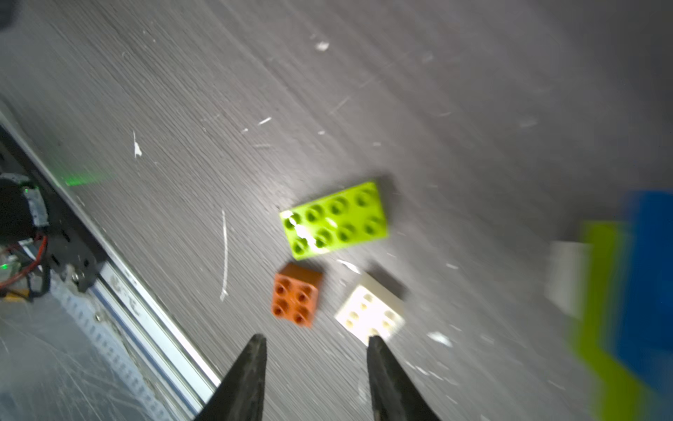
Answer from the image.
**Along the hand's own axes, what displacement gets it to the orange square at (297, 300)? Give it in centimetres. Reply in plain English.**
It's 2.6 cm to the left, 3.3 cm down and 5.5 cm forward.

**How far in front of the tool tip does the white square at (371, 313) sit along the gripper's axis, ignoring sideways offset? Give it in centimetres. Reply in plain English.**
4.4 cm along the approach axis.

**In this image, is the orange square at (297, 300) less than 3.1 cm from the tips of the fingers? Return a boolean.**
false

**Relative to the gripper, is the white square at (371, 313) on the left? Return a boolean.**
false

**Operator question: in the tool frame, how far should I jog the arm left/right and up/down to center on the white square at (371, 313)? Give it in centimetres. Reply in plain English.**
The alignment correction needed for the white square at (371, 313) in the gripper's own frame is 2.1 cm to the right and 3.1 cm down.

